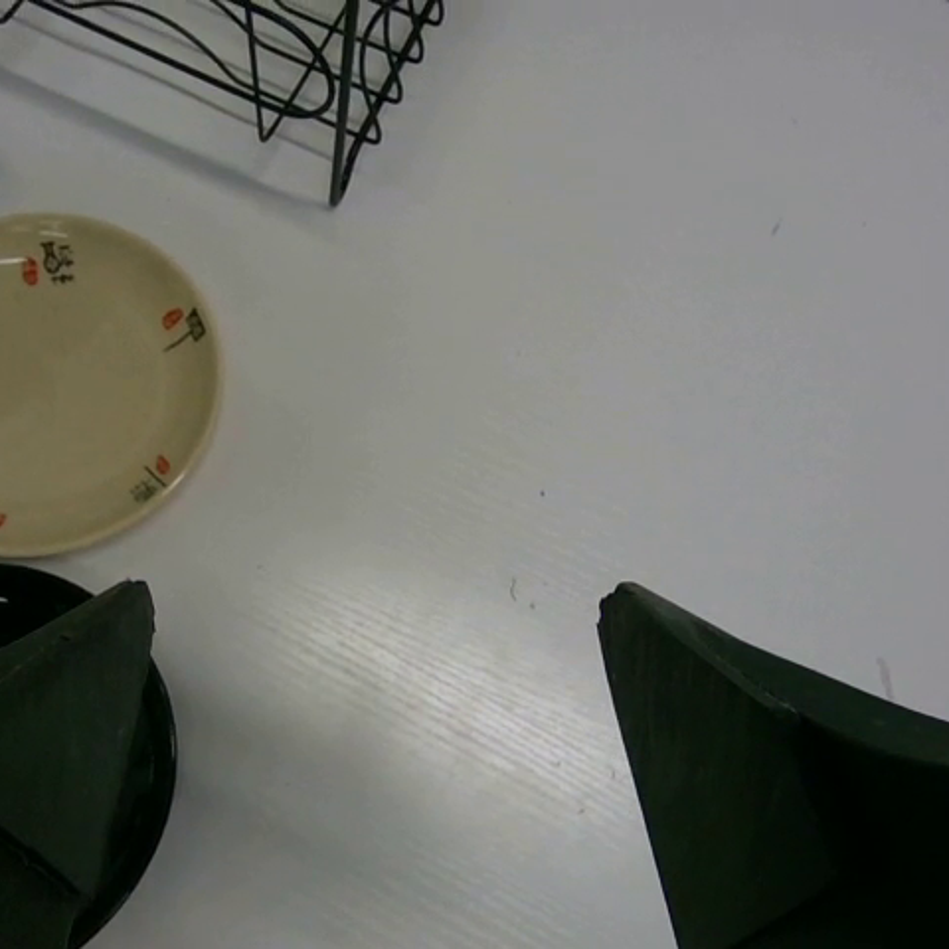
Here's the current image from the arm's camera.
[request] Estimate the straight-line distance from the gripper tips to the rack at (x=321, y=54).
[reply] 33.9 centimeters
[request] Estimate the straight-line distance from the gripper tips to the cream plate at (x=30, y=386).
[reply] 24.4 centimeters
